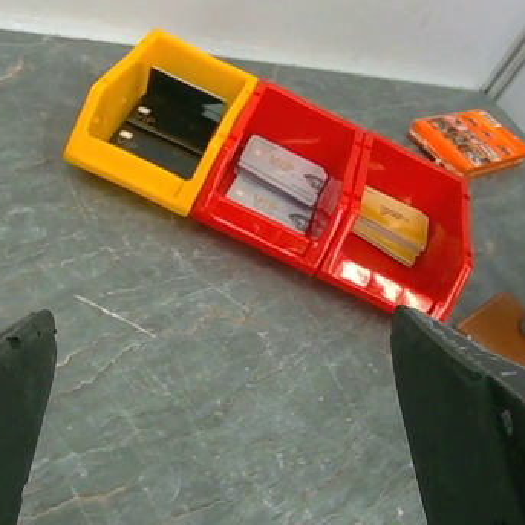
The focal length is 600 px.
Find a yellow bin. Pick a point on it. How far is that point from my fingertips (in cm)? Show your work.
Where the fingertips would meet: pixel (221, 324), depth ≈ 14.9 cm
Yellow bin: pixel (120, 89), depth ≈ 55.6 cm
Ahead = object depth − fingertip depth = 55.6 − 14.9 = 40.7 cm
Right of the fingertips ≈ -9.9 cm
Down from the fingertips ≈ -16.4 cm
Straight-line distance = √(ahead² + right² + down²) = √(40.7² + (-9.9)² + (-16.4)²) = 45.0 cm
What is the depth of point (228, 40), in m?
0.807
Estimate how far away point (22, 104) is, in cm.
58.7
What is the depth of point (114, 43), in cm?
71.7
